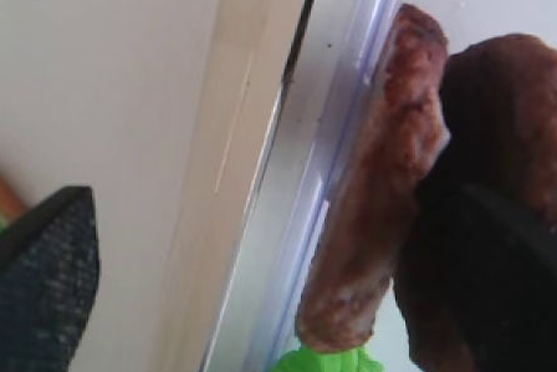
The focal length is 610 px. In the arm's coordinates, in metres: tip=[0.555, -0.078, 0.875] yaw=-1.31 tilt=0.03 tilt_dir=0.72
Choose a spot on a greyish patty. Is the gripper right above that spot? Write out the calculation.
Greyish patty: pixel (378, 182)
Where the gripper would land: (275, 87)
Error right in the picture: about 0.020 m
Error up in the picture: about 0.010 m (as if seen from straight overhead; perspective puts the point's pixel below the landing spot)
Picture right, in the arm's axes = (cos(yaw), sin(yaw)) = (cos(-1.31), sin(-1.31)) = (0.258, -0.966)
Picture up, in the arm's axes = (-sin(yaw), cos(yaw)) = (0.966, 0.258)
Move = error right * picture right + error up * picture up = 0.020 * (0.258, -0.966) + 0.010 * (0.966, 0.258) = (0.015, -0.017) m
New position = tip + move = (0.555, -0.078) + (0.015, -0.017) = (0.570, -0.095) m
Length of the move = sqrt(0.015^2 + (-0.017)^2) = 0.023 m
Lined up (within 0.02 m)? 0.023 >= 0.02, so no
